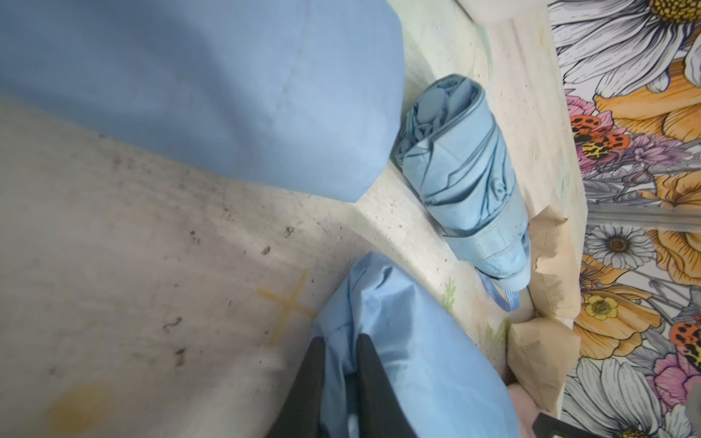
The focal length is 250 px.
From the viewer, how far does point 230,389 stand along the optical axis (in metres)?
0.089

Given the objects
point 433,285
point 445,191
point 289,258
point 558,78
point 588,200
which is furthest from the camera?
point 588,200

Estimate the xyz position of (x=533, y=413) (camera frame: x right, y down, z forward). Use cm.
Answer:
(18.7, 18.4, 23.9)

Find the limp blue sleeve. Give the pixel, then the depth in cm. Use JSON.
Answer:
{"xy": [417, 360], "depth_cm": 9.2}

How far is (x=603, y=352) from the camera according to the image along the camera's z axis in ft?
1.994

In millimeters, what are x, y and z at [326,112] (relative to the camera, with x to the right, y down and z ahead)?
(-5, -25, 66)

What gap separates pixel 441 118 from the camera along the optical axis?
118mm

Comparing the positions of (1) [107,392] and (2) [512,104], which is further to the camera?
(2) [512,104]

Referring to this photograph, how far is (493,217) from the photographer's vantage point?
0.139 m

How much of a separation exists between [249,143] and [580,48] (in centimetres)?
57.1

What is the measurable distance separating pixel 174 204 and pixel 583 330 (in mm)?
938

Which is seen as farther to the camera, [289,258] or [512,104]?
[512,104]

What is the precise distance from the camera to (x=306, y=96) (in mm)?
61

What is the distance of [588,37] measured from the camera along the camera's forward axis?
377 mm

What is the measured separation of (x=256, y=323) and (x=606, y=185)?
2.928 feet

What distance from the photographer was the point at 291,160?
0.224 feet

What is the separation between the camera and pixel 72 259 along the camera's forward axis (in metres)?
0.063

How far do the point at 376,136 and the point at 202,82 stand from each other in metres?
0.049
